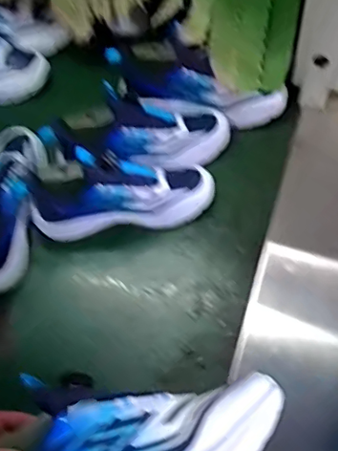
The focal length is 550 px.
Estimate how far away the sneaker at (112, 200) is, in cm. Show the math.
Edges: (31, 201), (213, 179)
Actual span parallel to the image plane ≈ 26.7 cm
Apparent span = √((213 − 31)² + (201 − 179)²) = 183 px
Depth = focal length × actual span ÷ apparent span = 550 × 26.7 ÷ 183 = 80.2 cm
